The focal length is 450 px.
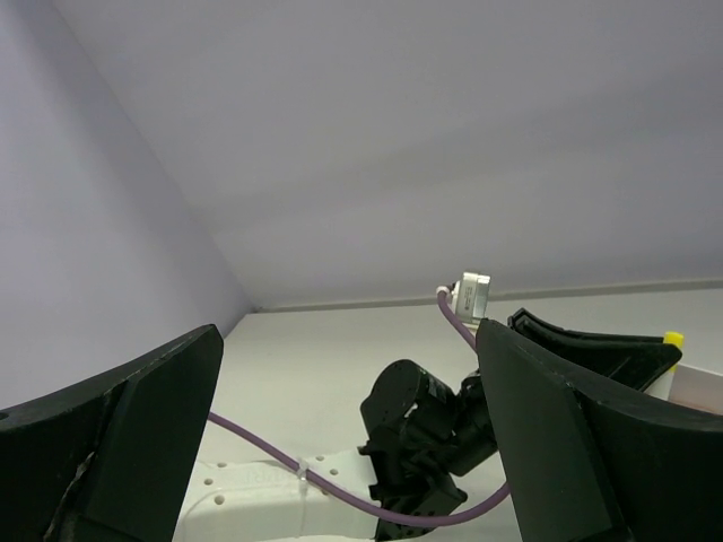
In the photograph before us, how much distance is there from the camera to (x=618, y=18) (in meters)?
0.51

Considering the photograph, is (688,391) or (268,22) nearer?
(688,391)

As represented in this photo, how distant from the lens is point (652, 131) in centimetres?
56.6

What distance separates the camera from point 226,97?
2.557 ft

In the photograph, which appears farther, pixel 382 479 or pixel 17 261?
pixel 17 261

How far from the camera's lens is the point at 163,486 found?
0.10 m

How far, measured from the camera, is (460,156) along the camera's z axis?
0.69 meters

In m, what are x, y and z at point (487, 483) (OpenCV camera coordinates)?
(0.140, 0.236, 0.500)

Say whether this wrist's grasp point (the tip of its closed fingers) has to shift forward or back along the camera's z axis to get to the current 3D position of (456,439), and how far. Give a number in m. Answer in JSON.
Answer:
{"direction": "forward", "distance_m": 0.203}

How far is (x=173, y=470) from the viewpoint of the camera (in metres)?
0.11

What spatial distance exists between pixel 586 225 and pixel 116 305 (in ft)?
2.79

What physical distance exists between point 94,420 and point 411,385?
0.937 feet

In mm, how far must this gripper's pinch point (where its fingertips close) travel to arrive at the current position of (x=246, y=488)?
258

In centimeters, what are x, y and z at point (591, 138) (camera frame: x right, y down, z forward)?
(30.9, -18.5, 60.1)

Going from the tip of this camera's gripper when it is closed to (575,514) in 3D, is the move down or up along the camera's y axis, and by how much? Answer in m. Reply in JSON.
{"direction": "down", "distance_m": 0.025}

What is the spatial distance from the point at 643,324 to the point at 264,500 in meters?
0.54

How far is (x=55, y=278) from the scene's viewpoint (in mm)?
771

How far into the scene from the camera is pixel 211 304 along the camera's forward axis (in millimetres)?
1042

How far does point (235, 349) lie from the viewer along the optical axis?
96.4 centimetres

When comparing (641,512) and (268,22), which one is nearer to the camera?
(641,512)

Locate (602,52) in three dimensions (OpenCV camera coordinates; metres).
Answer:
(0.289, -0.269, 0.534)

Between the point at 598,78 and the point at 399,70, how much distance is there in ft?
0.86

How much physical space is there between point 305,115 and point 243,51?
138 millimetres

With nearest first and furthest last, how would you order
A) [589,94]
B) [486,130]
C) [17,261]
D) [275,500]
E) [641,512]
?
1. [641,512]
2. [275,500]
3. [589,94]
4. [486,130]
5. [17,261]

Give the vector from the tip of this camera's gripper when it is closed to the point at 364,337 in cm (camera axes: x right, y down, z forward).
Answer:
(0.6, 9.6, 67.5)

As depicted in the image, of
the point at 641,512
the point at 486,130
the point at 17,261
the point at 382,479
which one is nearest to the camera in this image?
the point at 641,512

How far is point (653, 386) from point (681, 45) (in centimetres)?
40.5
